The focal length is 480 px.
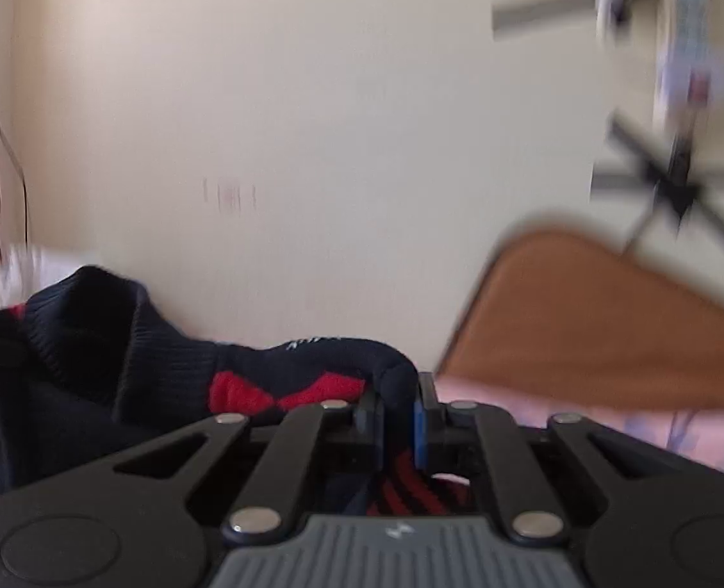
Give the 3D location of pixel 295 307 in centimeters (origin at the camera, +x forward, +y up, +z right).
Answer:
(54.4, -1.5, -7.6)

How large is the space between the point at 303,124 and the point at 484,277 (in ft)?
0.816

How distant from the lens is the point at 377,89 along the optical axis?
451 millimetres

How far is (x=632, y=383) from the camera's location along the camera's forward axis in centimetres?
40.0

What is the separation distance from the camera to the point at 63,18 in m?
0.560

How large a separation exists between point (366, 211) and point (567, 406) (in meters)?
0.283

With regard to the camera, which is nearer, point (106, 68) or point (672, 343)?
point (672, 343)

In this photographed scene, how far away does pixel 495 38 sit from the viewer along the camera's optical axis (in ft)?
1.297

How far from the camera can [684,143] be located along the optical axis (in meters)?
0.348

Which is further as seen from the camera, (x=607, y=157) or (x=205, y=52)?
(x=205, y=52)

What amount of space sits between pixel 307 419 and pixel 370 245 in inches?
16.01

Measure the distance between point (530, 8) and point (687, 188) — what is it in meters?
0.226

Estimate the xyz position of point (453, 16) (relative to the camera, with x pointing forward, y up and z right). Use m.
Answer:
(0.405, 0.271, 0.085)

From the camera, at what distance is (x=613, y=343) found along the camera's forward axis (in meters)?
0.403

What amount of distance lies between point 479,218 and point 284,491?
1.340 ft

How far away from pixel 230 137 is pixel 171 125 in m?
0.102

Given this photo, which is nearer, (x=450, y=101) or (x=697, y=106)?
(x=697, y=106)

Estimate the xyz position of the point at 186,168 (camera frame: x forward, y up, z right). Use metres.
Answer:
(0.561, 0.155, -0.223)

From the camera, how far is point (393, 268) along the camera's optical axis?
48.8cm

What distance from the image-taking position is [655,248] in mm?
382

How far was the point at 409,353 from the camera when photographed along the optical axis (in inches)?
19.82

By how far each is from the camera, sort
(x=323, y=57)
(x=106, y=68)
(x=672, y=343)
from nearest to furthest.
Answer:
(x=672, y=343), (x=323, y=57), (x=106, y=68)

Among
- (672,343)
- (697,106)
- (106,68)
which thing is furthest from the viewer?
(106,68)
